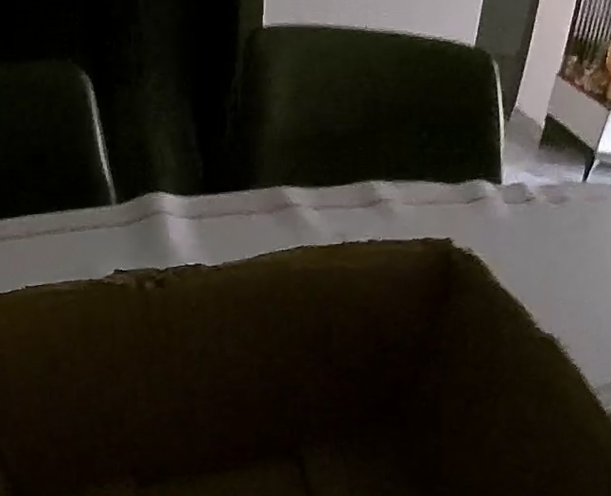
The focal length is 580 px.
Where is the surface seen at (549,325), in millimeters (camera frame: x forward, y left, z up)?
(466, -210, -57)

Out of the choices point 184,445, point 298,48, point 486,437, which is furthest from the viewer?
point 298,48

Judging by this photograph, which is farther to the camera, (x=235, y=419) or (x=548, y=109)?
(x=548, y=109)

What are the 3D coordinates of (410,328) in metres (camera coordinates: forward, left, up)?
(0.283, -0.052, -0.038)

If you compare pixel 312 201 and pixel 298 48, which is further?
pixel 298 48

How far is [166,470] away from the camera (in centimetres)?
28.5

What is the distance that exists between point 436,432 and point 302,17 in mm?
1203

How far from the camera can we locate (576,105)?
7.968 feet

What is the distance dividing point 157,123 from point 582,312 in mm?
1301

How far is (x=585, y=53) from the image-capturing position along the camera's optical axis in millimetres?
2516

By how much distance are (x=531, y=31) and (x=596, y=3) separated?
428 millimetres

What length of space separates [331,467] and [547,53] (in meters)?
2.844

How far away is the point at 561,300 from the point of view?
49.6cm

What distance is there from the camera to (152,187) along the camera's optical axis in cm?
164.9

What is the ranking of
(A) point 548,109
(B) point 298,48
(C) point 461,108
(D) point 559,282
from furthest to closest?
(A) point 548,109 > (C) point 461,108 > (B) point 298,48 > (D) point 559,282

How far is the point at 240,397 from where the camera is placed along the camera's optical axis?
0.882ft

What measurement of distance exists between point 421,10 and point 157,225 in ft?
3.806

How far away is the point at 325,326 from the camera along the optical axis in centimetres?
26.1

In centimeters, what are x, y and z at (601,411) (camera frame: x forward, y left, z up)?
(18.9, -11.1, -5.3)

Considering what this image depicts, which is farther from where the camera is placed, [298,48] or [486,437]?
[298,48]

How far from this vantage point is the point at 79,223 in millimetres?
495

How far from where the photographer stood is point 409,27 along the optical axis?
1.414 metres

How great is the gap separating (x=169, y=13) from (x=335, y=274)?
4.390 feet
